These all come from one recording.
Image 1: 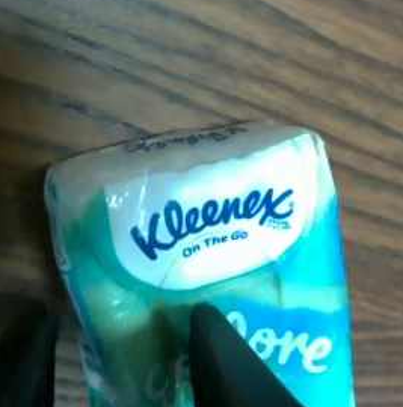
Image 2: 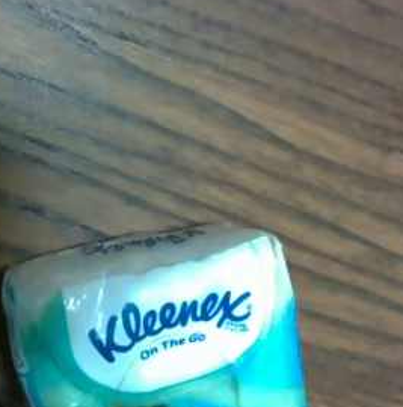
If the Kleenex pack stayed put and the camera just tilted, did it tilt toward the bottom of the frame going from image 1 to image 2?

no

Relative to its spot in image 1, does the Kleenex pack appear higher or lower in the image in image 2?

lower

